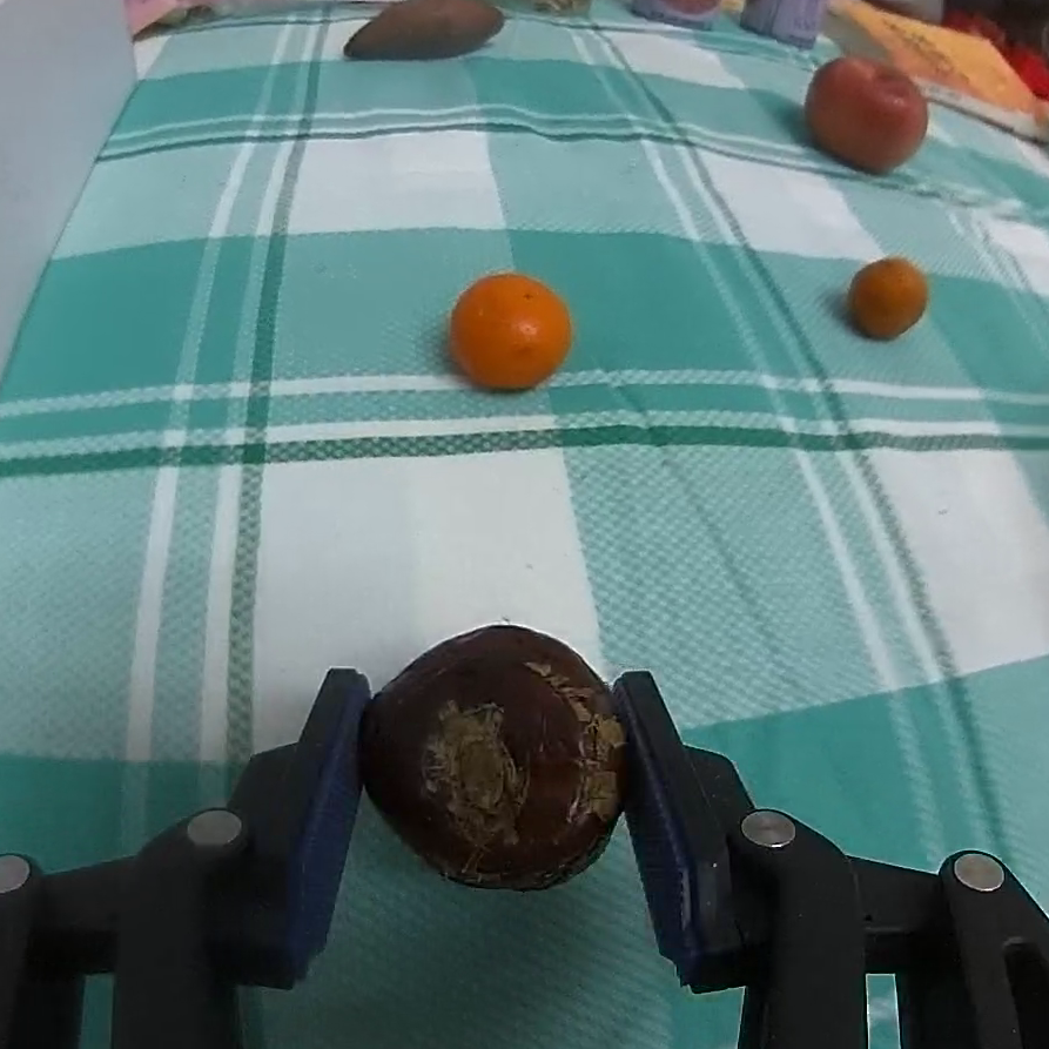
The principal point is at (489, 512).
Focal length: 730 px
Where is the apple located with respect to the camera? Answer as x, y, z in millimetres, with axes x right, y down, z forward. (189, -197, 289)
